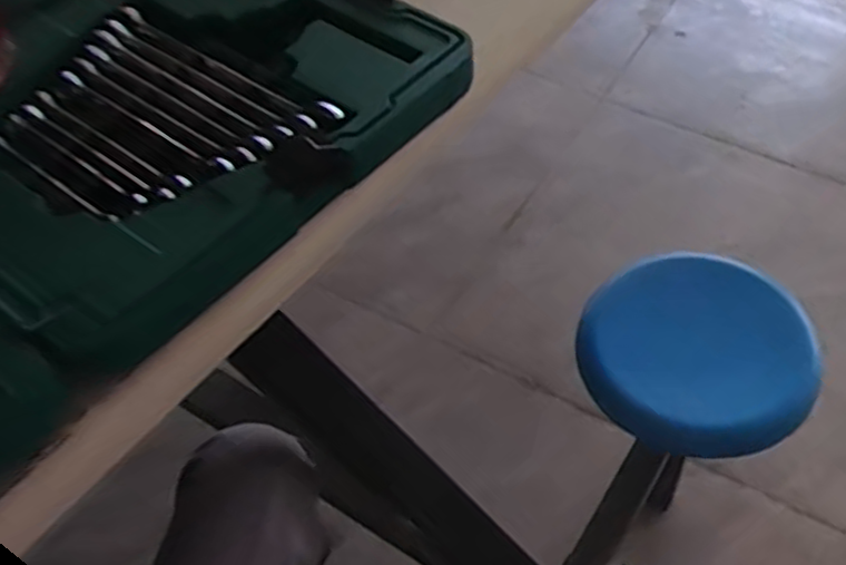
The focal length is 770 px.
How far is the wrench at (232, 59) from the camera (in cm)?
59.8
